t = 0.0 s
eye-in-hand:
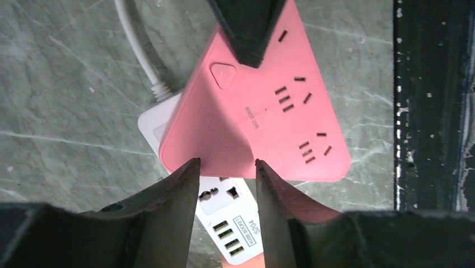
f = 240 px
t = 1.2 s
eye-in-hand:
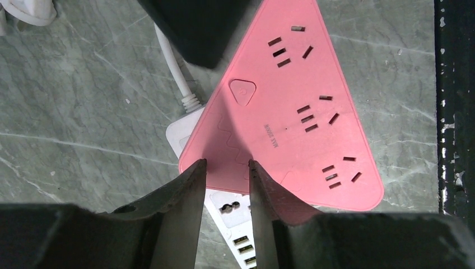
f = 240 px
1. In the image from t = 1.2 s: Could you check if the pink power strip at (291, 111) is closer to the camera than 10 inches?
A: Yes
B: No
A
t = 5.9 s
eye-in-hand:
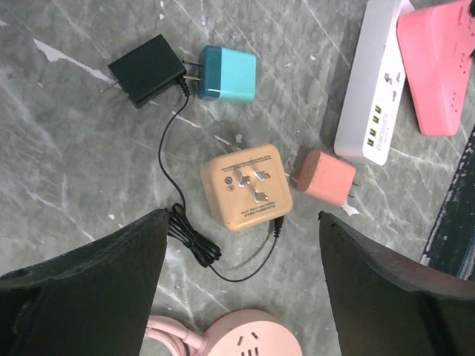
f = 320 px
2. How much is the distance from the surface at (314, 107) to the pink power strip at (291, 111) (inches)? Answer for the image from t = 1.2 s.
0.5 inches.
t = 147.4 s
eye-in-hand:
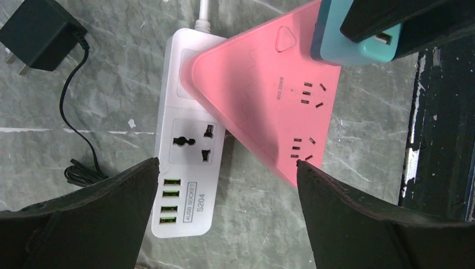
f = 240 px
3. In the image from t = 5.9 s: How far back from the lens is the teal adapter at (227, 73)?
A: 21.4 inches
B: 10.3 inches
B
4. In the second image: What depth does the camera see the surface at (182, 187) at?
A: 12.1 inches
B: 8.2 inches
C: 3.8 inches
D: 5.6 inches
C
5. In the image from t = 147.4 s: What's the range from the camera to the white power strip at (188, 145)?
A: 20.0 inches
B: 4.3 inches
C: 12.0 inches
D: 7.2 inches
D
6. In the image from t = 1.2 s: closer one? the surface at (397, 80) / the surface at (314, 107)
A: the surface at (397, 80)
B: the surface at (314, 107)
B
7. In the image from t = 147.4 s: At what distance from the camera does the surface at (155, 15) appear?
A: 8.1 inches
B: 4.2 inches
A
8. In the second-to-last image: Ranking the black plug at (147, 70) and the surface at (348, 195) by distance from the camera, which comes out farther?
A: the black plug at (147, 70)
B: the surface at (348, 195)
B
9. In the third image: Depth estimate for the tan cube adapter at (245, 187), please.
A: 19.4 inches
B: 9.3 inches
B
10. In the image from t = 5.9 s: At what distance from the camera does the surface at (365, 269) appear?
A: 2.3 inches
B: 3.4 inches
B
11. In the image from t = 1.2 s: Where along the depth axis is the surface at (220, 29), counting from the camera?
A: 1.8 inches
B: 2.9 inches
B
